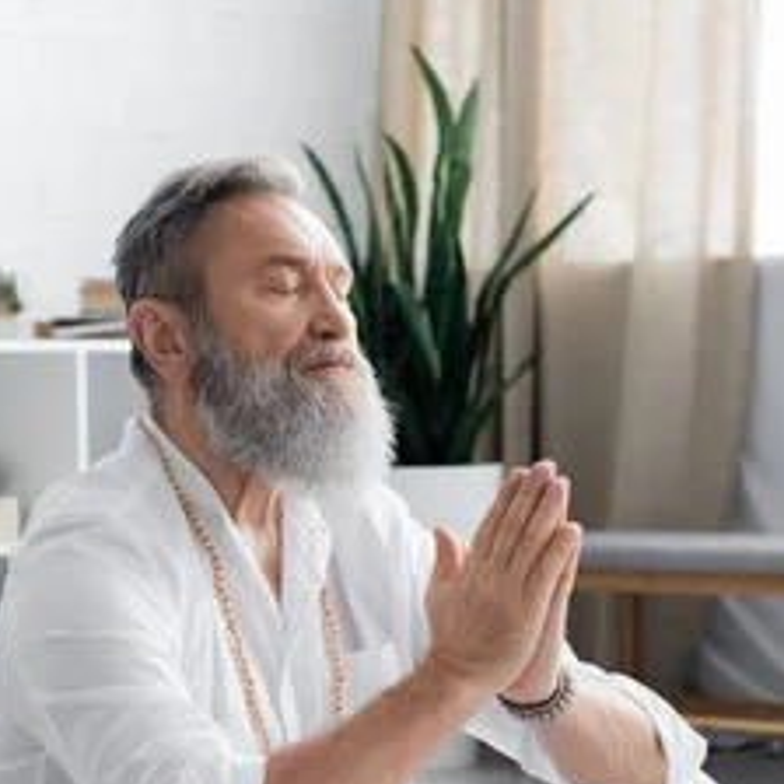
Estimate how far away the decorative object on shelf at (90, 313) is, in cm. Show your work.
Edges: (33, 326), (125, 326)
Real size ≈ 16.2 cm
Size in pixels = 125 − 33 = 92 px
Focal length ≈ 2990 px
Distance from the camera = focal length × real size / size in pixels = 2990 × 16.2 / 92 = 526.5 cm
